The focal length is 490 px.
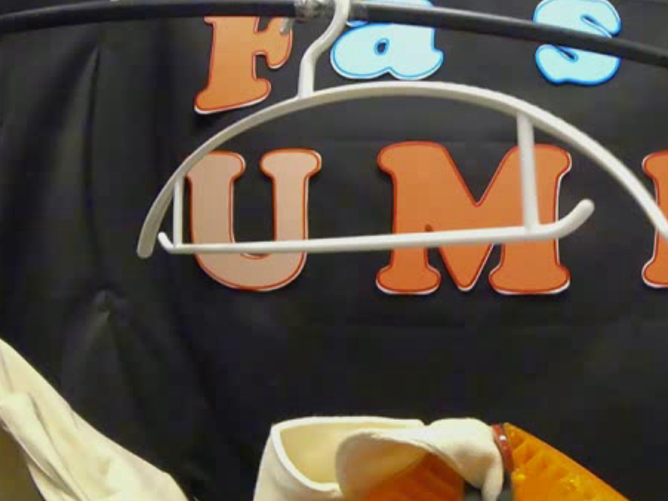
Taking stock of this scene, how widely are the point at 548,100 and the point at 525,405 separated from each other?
733 mm

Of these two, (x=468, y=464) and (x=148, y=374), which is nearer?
(x=468, y=464)

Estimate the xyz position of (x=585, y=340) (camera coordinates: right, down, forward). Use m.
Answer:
(0.476, 0.212, 0.817)

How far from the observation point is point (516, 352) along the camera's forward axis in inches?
33.85

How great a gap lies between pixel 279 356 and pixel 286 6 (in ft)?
2.577

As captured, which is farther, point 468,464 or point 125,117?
point 125,117

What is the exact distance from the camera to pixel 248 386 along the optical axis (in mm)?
965

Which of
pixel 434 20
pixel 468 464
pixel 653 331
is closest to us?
pixel 468 464

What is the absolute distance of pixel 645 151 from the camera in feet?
2.700

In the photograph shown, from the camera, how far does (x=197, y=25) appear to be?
0.984 m

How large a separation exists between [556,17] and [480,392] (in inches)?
37.46

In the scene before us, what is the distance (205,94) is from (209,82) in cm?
3.2

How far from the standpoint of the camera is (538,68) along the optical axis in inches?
35.17

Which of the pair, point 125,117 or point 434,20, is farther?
point 125,117

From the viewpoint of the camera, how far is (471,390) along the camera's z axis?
0.886m

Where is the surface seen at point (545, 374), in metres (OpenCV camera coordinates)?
(0.397, 0.287, 0.836)

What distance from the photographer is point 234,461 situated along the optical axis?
38.34 inches

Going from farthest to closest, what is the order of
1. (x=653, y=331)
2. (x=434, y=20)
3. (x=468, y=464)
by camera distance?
(x=653, y=331)
(x=434, y=20)
(x=468, y=464)

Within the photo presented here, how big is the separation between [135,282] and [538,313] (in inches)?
33.04

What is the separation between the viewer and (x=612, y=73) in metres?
0.858

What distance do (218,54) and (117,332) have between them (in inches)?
28.26

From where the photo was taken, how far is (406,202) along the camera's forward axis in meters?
0.919

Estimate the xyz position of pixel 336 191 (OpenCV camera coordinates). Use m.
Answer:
(0.004, -0.135, 0.973)
